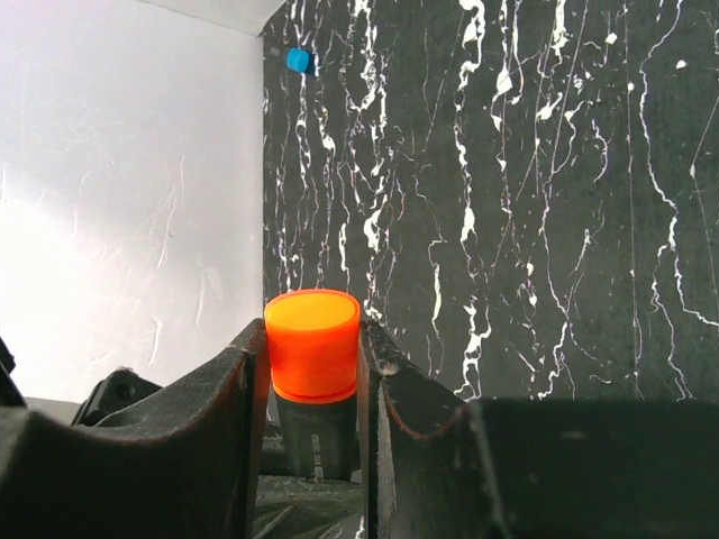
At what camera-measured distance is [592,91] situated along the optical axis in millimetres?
317

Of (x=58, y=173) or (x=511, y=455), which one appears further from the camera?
(x=58, y=173)

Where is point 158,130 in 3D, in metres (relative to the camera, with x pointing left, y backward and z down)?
(0.277, -0.660, -0.191)

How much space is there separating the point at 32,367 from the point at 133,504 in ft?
2.034

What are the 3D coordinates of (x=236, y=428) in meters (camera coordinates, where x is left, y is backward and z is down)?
(0.027, -0.105, 0.035)

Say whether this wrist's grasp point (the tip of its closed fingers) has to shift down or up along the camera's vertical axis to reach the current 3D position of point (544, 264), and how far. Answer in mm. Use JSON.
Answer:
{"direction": "up", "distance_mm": 22}

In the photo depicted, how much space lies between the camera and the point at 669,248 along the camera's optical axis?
0.278 m

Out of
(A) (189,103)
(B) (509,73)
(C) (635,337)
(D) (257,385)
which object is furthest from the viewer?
(A) (189,103)

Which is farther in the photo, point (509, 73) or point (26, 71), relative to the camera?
point (26, 71)

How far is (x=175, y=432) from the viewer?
0.214ft

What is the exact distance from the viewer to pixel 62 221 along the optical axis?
58.3 centimetres

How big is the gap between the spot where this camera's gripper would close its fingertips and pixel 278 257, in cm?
52.5

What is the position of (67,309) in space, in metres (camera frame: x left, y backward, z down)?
(0.358, -0.579, 0.049)

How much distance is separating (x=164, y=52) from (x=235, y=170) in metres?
0.188

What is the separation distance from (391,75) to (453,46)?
0.080 metres

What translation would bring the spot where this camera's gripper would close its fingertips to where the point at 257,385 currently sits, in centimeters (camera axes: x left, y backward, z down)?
(1.3, 1.9, 1.2)

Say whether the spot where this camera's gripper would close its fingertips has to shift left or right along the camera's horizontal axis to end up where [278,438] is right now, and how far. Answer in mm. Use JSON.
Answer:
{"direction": "left", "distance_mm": 19}

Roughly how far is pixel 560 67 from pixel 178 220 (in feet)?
1.687

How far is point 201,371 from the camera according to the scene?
0.323ft

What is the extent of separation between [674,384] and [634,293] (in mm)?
54

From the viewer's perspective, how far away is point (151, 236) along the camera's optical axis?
643 millimetres

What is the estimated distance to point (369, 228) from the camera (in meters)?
0.501

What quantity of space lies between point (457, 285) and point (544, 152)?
0.122 metres

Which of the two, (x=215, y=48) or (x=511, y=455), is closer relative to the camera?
(x=511, y=455)

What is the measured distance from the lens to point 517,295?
357 millimetres

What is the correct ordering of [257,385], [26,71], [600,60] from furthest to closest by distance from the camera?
1. [26,71]
2. [600,60]
3. [257,385]

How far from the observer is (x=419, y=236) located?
17.37 inches
